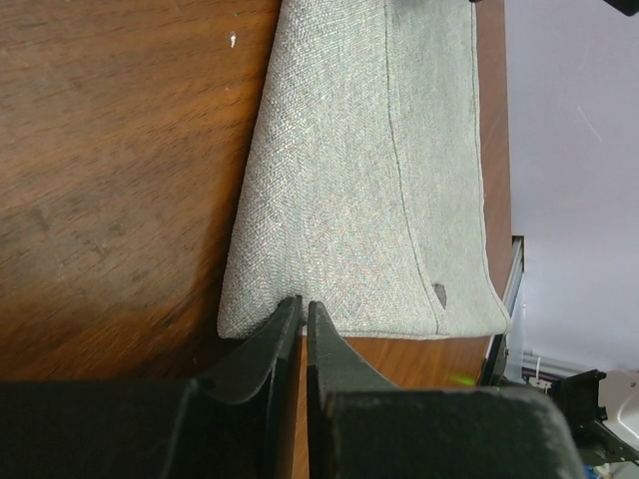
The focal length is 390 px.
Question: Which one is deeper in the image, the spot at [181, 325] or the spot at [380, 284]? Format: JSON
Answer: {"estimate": "spot at [380, 284]"}

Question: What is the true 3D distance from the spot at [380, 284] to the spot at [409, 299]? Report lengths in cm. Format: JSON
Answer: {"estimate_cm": 4.3}

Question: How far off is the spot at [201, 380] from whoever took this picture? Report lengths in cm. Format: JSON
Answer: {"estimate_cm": 7.5}

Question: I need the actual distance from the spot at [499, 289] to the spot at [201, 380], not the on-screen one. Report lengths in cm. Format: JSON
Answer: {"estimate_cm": 54.9}

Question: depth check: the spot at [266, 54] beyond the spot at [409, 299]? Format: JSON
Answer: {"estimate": false}

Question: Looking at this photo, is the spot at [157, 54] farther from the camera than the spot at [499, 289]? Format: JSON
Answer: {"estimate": false}

